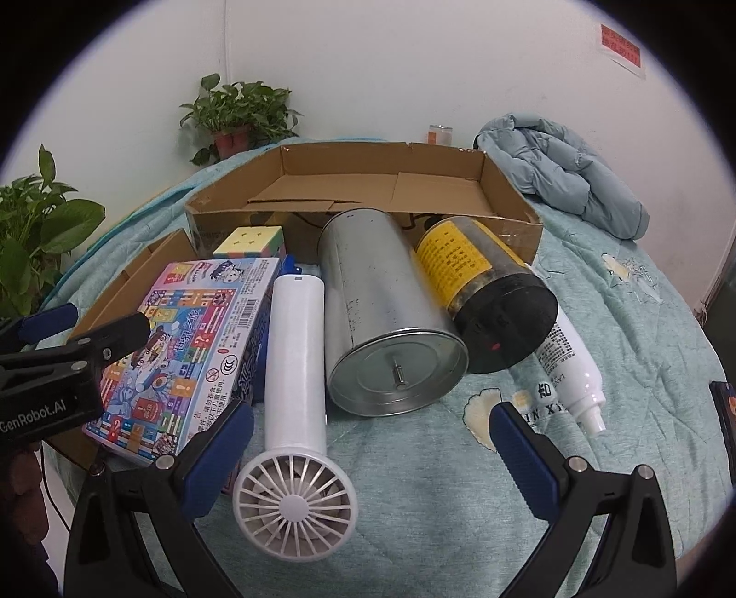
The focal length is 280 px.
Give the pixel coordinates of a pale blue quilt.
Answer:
(620,322)

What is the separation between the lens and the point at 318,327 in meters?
0.17

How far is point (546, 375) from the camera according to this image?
19.9 cm

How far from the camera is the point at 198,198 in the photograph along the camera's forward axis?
36.5cm

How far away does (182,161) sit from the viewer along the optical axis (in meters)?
0.84

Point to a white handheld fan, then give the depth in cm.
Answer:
(296, 368), 15.4 cm

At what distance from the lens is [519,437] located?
0.260 ft

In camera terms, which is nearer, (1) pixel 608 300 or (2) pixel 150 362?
(2) pixel 150 362

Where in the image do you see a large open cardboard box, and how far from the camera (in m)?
(506, 229), 0.256 m

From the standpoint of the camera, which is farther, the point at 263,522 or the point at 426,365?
the point at 426,365

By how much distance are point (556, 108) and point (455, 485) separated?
4.260ft

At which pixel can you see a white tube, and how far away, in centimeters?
(571, 368), 17.9 centimeters

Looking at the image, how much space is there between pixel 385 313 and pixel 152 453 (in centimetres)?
16.2

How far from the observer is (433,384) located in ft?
0.60

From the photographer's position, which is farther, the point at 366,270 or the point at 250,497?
the point at 366,270

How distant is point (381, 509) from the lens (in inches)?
5.81

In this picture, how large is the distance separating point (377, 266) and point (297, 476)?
0.14 meters

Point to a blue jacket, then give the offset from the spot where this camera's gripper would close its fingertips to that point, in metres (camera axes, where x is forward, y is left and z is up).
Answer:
(566,180), offset (0.343, -0.438, 0.347)

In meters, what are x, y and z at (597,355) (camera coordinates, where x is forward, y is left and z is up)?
(0.225, -0.236, -0.039)

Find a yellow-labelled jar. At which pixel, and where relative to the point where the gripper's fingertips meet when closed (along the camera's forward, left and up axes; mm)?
[478, 285], offset (50, -71, 58)

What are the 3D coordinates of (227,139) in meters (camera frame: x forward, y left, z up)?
(0.863, 0.570, 0.714)

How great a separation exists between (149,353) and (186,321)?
3.9 centimetres

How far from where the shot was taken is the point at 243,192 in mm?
477
